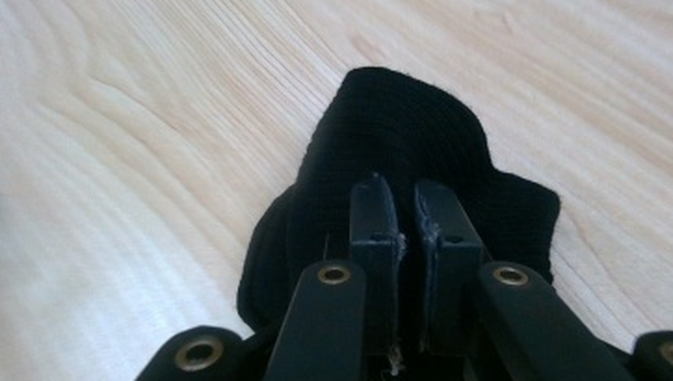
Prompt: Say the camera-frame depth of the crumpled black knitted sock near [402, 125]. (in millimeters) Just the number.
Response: 105

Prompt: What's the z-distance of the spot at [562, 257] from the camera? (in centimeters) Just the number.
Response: 14.1

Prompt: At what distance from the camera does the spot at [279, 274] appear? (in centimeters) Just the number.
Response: 10.3

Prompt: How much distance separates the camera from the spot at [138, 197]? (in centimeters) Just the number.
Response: 16.8

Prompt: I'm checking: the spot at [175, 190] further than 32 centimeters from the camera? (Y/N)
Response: N

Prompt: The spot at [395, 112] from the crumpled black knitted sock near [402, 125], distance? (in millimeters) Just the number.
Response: 5

